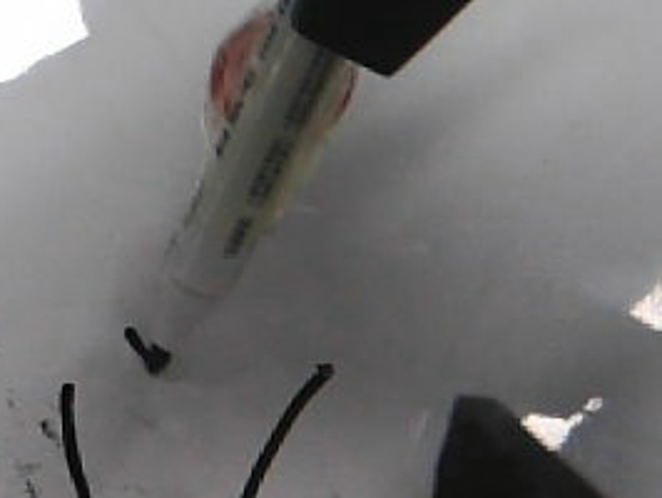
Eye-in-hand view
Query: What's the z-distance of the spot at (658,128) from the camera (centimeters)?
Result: 33.2 cm from the camera.
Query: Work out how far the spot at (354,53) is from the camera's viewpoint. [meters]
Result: About 0.202 m.
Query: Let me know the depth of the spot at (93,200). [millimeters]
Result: Estimated at 263 mm.
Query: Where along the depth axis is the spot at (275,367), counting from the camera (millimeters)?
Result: About 264 mm from the camera.
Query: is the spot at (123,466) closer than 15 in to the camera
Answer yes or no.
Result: yes
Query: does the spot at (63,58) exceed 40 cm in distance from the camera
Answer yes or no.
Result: no
